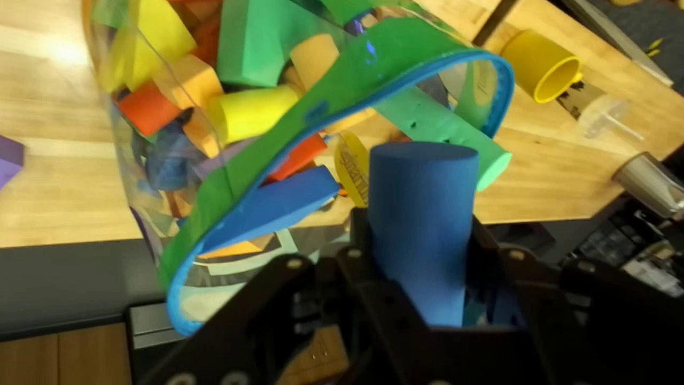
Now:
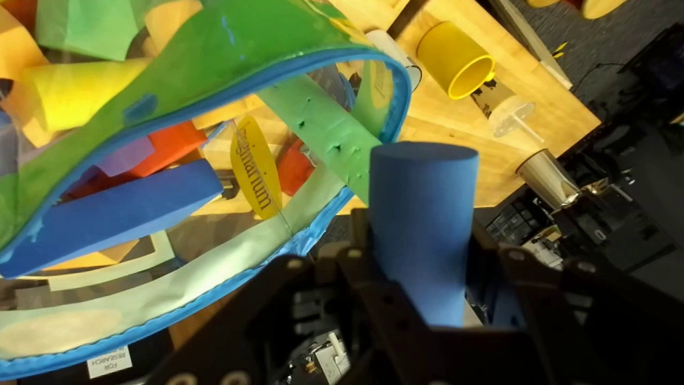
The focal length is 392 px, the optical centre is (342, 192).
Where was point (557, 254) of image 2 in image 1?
[670, 274]
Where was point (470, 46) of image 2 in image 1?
[554, 50]
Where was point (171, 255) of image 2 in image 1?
[295, 250]
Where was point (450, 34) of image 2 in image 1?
[532, 41]
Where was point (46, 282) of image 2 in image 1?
[207, 268]
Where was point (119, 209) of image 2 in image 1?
[265, 205]
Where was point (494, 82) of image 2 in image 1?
[581, 84]
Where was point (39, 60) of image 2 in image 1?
[220, 92]
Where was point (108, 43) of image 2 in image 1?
[266, 74]
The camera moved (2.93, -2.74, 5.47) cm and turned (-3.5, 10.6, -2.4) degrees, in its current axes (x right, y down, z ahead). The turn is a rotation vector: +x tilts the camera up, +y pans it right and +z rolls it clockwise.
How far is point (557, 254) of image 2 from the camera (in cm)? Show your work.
In image 1: (670, 274)
Lens distortion: small
Without the rotation = (670, 274) rotated by (3.5, -10.6, 2.4) degrees = (557, 251)
Disparity in y = 251 - 254 = -3 px, too small to triangulate
Estimated depth: about 593.2 cm
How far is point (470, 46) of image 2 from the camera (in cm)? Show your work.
In image 1: (554, 50)
Lens distortion: small
Without the rotation = (554, 50) rotated by (3.5, -10.6, 2.4) degrees = (477, 42)
Disparity in x = 477 - 470 = 7 px, too small to triangulate
Estimated depth: about 58.5 cm
